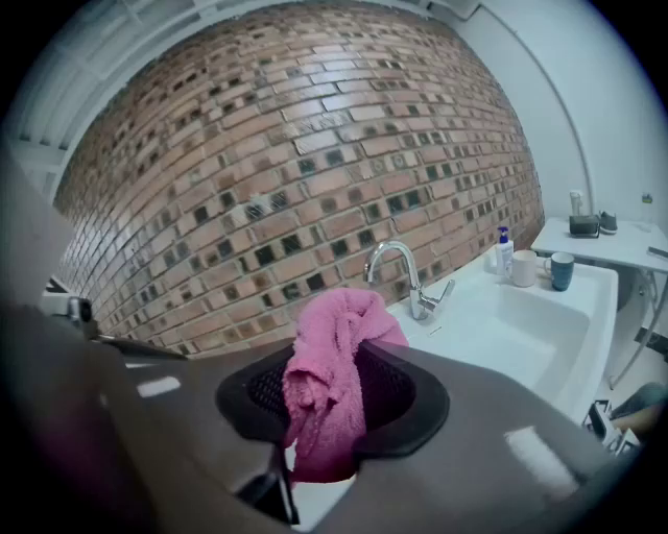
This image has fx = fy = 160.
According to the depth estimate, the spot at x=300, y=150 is 35.8 centimeters from the camera.
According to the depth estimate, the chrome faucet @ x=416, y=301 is 40.0 centimeters from the camera.
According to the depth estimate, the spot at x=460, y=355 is 27.0 centimeters from the camera.
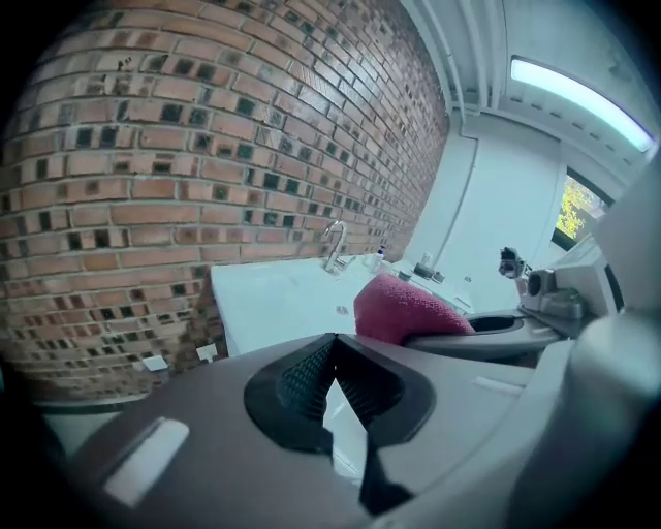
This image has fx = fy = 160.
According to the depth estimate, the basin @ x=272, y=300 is 45.1 centimeters from the camera.
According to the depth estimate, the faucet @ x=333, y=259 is 72.6 centimeters from the camera.
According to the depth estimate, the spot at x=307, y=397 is 7.2 centimeters from the camera.
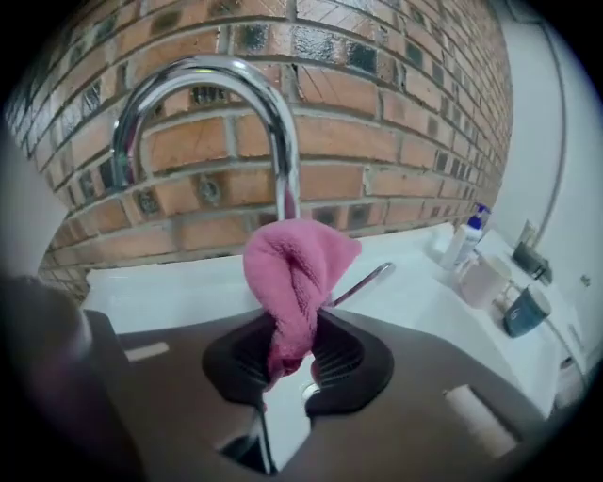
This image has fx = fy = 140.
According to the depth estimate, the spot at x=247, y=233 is 20.4 centimeters from the camera.
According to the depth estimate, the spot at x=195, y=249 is 19.4 centimeters from the camera.
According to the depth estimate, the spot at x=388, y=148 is 17.8 centimeters from the camera.
